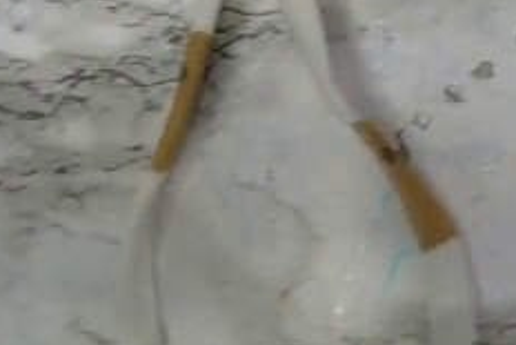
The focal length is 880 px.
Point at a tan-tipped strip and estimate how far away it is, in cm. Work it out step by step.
Pixel: (425, 212)
Edge pixels: (377, 126), (442, 242)
Apparent size = √((442 - 377)² + (242 - 126)²) = 133 px
Physical size ≈ 2.9 cm
Distance from the camera = focal length · physical size / apparent size = 880 · 2.9 / 133 = 19.2 cm
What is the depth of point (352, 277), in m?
0.20
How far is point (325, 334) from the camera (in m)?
0.20
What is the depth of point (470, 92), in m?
0.18
